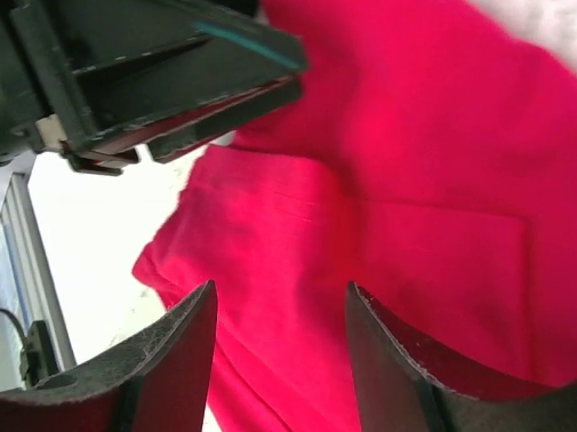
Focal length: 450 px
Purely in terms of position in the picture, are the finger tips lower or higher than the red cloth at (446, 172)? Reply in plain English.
In the picture, the finger tips appear lower than the red cloth at (446, 172).
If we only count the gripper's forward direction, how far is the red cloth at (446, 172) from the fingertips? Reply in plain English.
The red cloth: 3.8 centimeters.
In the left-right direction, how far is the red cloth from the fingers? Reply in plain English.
Estimate: 5.9 centimeters right.
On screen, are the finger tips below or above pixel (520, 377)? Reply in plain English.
In the camera image, the finger tips are above pixel (520, 377).
